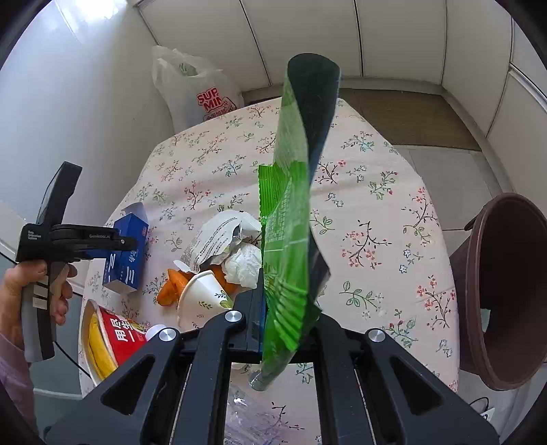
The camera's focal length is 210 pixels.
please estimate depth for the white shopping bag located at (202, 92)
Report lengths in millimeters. ~631 mm
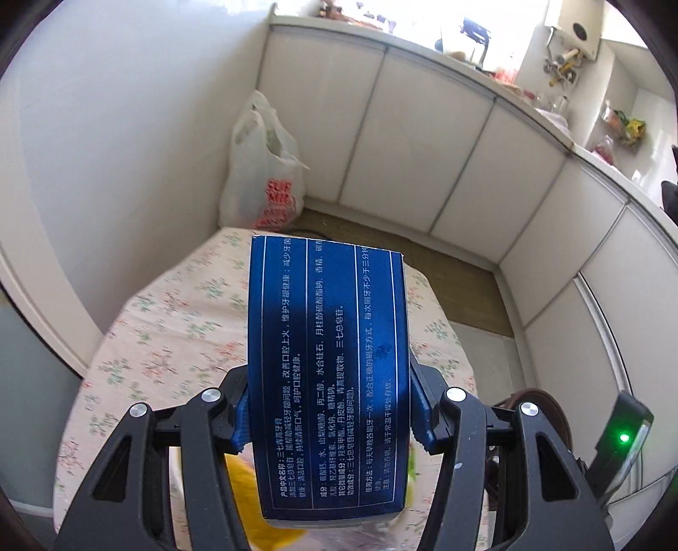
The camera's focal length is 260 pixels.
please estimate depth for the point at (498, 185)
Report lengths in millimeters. ~822 mm
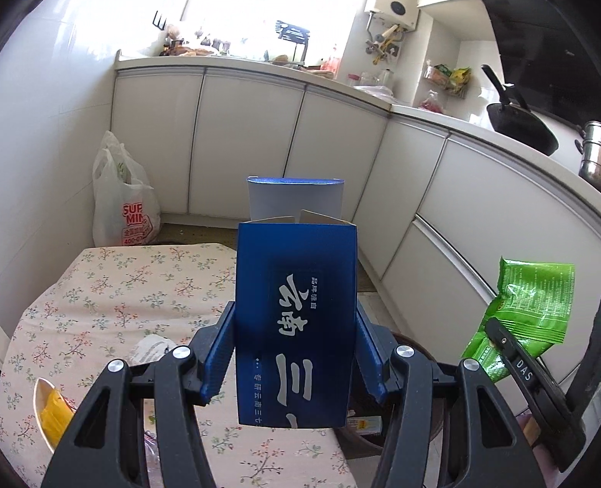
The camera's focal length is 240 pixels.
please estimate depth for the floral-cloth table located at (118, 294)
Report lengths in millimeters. ~361 mm
